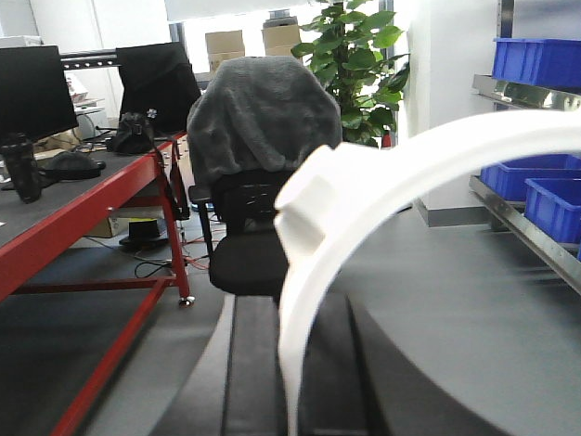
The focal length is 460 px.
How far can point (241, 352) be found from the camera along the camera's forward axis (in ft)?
0.283

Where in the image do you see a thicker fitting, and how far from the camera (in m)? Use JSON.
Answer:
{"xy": [318, 196], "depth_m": 0.088}

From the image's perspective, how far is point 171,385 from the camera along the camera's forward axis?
173.2 centimetres

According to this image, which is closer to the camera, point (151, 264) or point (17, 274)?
point (17, 274)

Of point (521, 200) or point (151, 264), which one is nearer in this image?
point (521, 200)

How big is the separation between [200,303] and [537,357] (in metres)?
1.440

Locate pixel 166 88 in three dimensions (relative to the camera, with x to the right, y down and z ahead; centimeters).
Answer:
(-58.9, -61.7, 217.9)

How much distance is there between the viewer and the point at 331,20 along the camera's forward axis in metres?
2.831

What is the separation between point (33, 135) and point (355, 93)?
1922 mm

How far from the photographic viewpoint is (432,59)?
2342 millimetres

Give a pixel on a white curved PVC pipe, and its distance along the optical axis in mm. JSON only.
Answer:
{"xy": [476, 134], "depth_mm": 80}

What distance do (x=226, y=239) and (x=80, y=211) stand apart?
0.664 m

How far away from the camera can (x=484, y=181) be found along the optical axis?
2310 mm

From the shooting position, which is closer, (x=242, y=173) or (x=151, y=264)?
(x=242, y=173)

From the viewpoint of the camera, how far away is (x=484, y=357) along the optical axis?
1685mm

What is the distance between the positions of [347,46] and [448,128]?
298.1cm

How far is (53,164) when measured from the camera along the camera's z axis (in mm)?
1637

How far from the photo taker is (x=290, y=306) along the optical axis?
8.4cm

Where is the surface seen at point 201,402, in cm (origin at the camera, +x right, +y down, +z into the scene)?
(-1.4, 2.9, 7.5)
